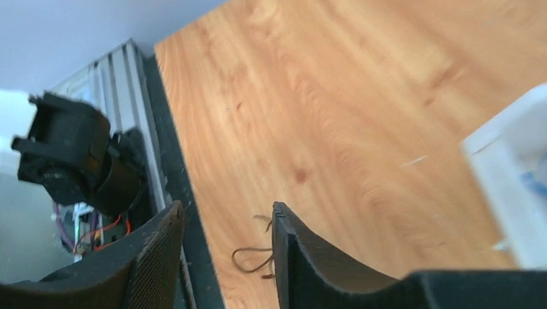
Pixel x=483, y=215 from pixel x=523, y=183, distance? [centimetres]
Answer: Close to 4.9 cm.
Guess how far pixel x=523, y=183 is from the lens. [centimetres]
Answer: It's about 25.3 cm away.
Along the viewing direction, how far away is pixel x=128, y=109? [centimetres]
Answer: It's about 50.9 cm away.
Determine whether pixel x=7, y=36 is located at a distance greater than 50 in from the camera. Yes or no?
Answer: No
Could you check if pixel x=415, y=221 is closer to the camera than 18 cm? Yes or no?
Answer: No
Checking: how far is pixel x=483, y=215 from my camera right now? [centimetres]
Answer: Maybe 29.3 cm.
